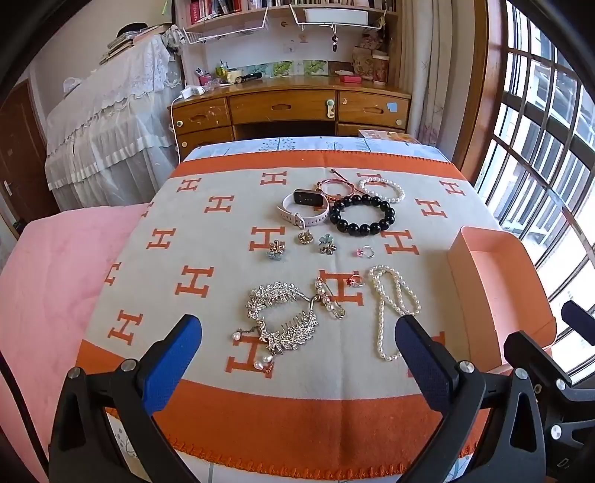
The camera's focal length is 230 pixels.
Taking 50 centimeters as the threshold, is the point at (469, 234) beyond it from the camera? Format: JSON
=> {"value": false}
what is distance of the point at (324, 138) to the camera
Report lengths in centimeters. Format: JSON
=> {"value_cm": 51.1}
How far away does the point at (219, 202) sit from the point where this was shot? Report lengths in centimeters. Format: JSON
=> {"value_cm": 35.5}
